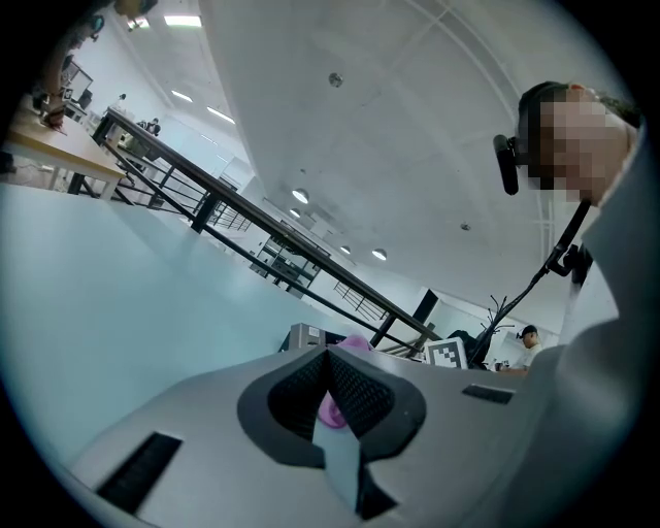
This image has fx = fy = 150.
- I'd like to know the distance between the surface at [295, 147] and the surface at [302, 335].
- 4.37 metres
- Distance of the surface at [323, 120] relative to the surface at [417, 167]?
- 1.97 metres
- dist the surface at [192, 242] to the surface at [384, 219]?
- 4.27 metres
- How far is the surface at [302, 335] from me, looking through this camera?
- 0.25 metres
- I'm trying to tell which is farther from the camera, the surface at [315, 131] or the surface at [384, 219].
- The surface at [384, 219]
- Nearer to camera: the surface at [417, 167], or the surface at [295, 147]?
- The surface at [417, 167]
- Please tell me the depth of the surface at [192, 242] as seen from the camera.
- 0.48 metres
